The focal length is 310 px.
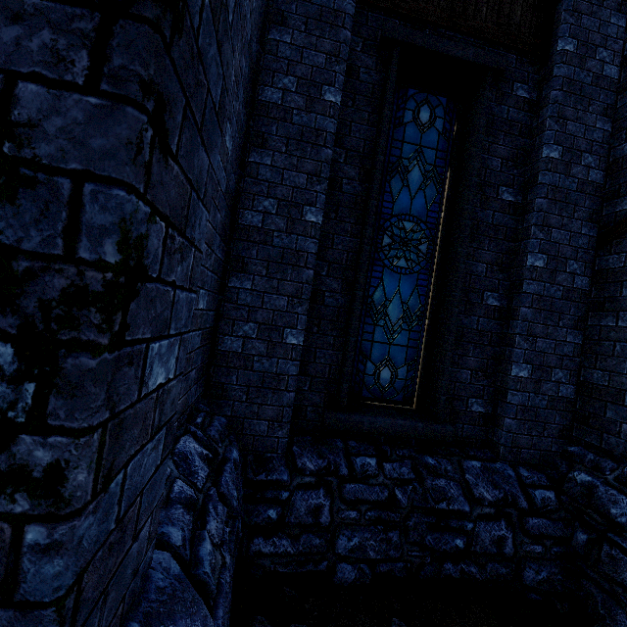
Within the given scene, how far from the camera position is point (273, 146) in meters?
3.72

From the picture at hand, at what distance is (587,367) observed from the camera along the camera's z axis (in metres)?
4.29

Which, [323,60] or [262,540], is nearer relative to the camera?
[262,540]

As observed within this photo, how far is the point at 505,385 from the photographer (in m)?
4.27

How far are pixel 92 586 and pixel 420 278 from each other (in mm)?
4495

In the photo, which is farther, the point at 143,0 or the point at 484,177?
the point at 484,177

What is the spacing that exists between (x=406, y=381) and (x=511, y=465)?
66.3 inches

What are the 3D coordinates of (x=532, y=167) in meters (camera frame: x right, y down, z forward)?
(3.07, -2.05, 4.40)

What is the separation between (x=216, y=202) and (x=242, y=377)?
76.5 inches

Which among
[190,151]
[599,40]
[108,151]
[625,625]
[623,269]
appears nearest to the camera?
[108,151]

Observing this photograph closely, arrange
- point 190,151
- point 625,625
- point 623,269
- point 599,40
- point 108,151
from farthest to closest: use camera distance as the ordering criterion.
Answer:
point 599,40 > point 623,269 > point 625,625 > point 190,151 > point 108,151

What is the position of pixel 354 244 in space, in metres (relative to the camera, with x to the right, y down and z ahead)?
(0.54, -0.91, 4.14)

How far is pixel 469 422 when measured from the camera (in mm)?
4371

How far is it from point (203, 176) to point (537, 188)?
472cm

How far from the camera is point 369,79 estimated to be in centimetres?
418

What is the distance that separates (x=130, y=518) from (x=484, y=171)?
5.24 metres

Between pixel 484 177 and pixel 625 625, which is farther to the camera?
pixel 484 177

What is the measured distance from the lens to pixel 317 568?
131 inches

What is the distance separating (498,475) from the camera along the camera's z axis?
398 centimetres

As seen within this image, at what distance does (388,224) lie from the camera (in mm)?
4516

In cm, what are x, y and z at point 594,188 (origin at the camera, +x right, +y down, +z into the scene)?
(386, -172, 431)

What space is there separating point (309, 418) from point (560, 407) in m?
3.41

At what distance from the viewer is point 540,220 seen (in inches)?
165
